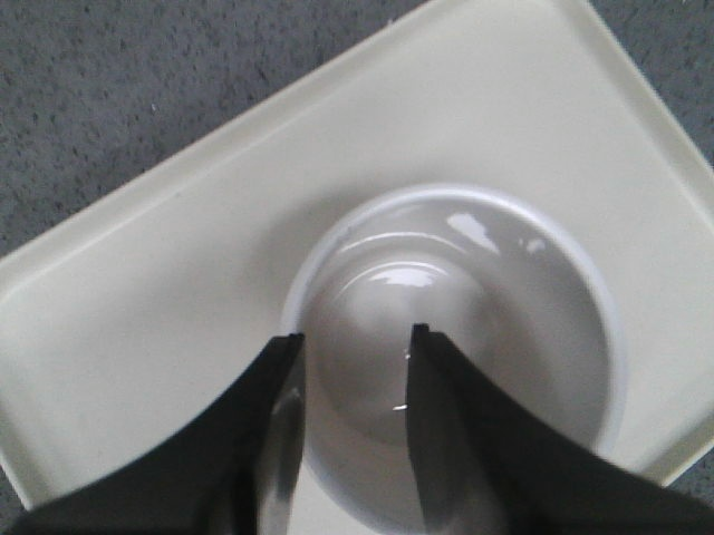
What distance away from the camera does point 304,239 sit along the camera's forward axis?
235 millimetres

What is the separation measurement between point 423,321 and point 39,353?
0.155 meters

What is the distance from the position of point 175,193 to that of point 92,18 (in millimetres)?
91

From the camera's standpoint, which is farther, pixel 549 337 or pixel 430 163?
pixel 430 163

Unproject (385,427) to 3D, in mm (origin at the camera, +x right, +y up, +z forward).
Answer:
(11, -75, 223)

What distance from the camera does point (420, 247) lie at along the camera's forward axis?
0.749ft

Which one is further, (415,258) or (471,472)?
(415,258)

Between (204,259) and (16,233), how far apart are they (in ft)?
0.256

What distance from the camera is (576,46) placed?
0.846 feet

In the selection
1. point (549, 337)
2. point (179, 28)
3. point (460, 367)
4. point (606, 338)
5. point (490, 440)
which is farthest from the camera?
point (179, 28)

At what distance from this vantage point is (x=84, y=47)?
24.5cm

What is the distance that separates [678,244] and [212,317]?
20.8cm

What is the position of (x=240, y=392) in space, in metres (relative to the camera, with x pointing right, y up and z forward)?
(-0.019, -0.025, 0.090)

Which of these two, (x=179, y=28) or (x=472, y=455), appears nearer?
(x=472, y=455)

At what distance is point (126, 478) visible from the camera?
0.066 metres

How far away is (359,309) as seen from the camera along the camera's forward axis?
0.761 feet

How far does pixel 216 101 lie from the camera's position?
0.804ft

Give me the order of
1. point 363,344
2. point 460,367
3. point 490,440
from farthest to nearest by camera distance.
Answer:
point 363,344, point 460,367, point 490,440

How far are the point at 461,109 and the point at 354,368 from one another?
0.125 m

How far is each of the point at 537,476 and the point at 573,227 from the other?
0.648 feet

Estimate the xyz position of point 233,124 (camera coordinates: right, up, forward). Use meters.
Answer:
(-0.052, 0.050, 0.232)

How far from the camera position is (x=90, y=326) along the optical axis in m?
0.223

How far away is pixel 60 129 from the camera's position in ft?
0.780
